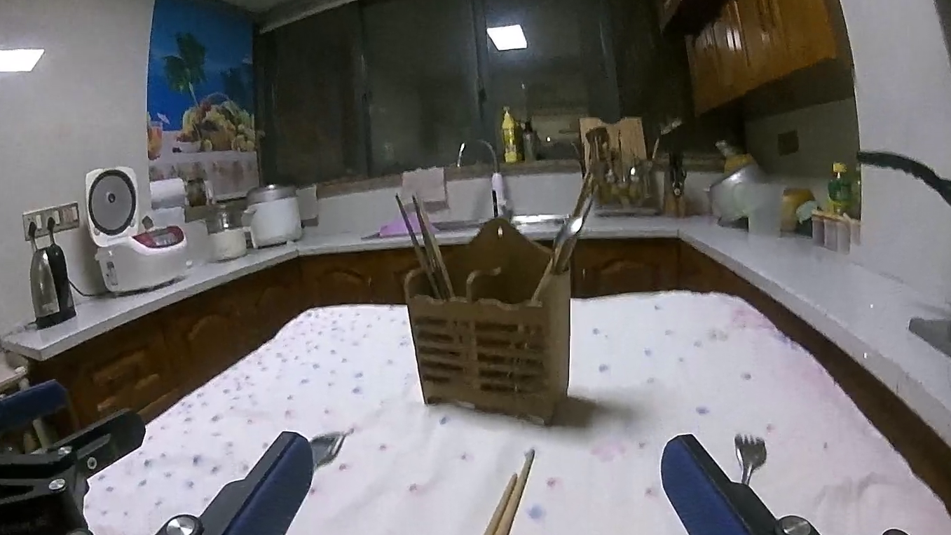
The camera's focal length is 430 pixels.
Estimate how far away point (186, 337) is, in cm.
104.4
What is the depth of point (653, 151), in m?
1.688
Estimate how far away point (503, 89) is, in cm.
192.5
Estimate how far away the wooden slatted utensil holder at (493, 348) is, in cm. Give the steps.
Physical size ~ 18.7 cm
Edge pixels: (485, 410), (488, 222)
Apparent size = sqrt((488 - 485)**2 + (410 - 222)**2) = 188 px
Distance = focal length * physical size / apparent size = 430 * 18.7 / 188 = 42.8 cm
